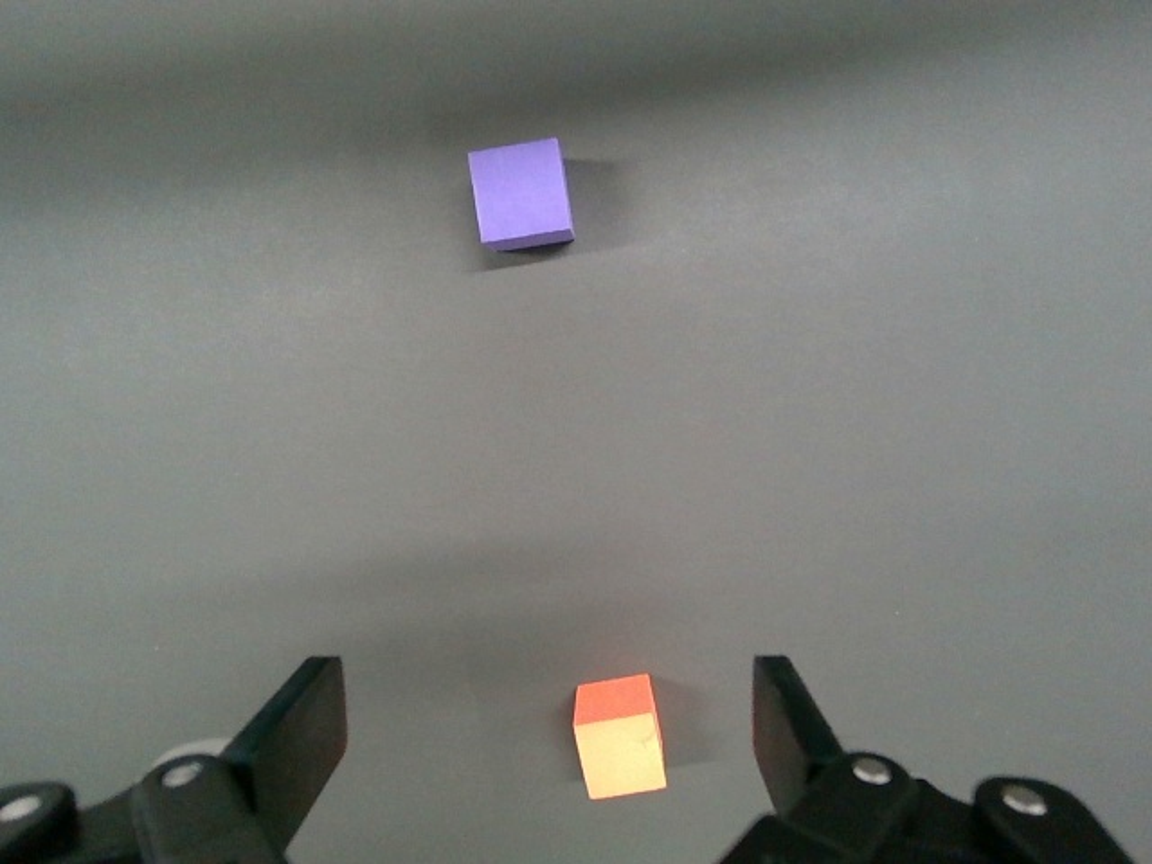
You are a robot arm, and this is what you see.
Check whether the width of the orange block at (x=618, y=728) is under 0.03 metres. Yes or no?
no

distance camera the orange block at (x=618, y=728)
0.517 metres

